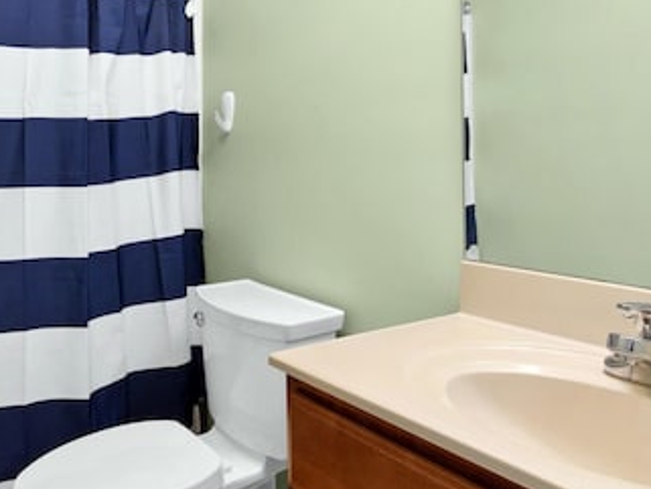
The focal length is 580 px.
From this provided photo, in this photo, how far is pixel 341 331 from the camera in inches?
58.0

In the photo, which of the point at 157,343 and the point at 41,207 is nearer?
the point at 41,207

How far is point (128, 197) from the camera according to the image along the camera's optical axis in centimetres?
175

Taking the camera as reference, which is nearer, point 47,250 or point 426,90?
point 426,90

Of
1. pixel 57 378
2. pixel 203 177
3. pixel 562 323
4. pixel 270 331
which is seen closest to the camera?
pixel 562 323

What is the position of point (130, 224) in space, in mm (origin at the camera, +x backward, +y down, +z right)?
(-1751, -65, -624)

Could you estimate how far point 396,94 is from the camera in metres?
1.33

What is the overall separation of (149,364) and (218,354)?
428 mm

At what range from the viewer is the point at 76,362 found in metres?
1.63

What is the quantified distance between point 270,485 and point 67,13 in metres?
1.48

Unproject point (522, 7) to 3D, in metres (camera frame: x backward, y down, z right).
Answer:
(-1.17, -0.45, 0.36)

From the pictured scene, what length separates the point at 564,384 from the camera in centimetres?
97

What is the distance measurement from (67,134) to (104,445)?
88 cm

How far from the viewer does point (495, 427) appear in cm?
94

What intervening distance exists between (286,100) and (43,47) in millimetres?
721

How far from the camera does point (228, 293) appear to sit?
1.59m

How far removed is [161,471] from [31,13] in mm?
1287

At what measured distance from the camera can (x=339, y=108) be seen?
57.1 inches

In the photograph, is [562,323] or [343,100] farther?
[343,100]

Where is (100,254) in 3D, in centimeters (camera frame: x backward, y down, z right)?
(-167, 3, -69)

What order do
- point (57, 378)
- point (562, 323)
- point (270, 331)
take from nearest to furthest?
1. point (562, 323)
2. point (270, 331)
3. point (57, 378)

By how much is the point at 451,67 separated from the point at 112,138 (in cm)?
103

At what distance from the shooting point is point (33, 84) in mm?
1520
